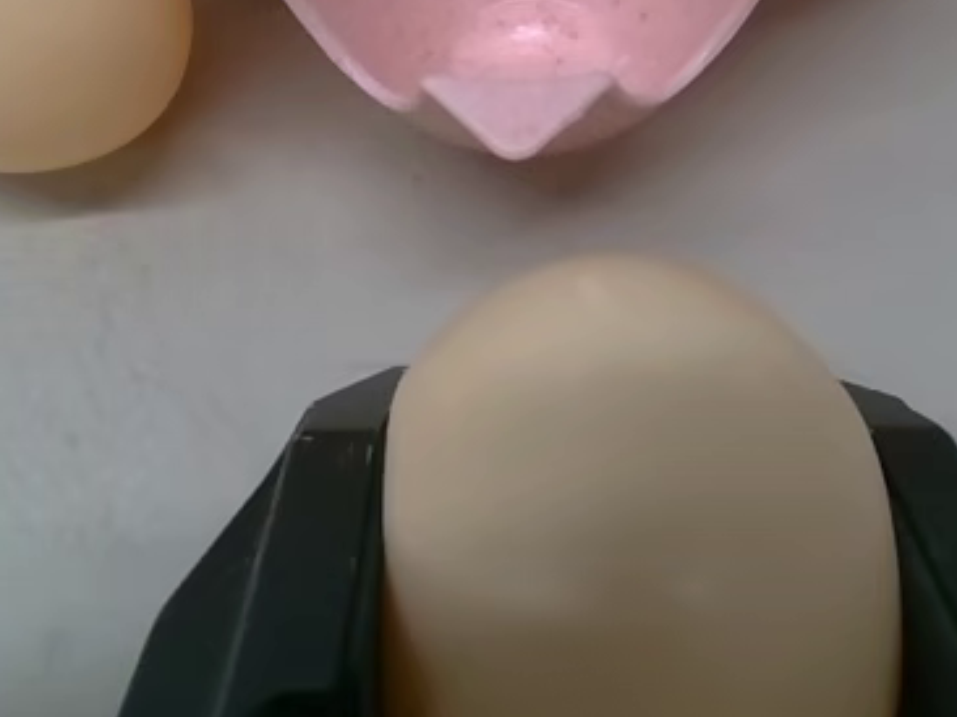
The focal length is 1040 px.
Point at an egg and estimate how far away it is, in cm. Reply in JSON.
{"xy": [641, 603], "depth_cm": 6.4}
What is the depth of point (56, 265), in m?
0.11
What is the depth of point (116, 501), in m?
0.10
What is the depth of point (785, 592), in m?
0.06
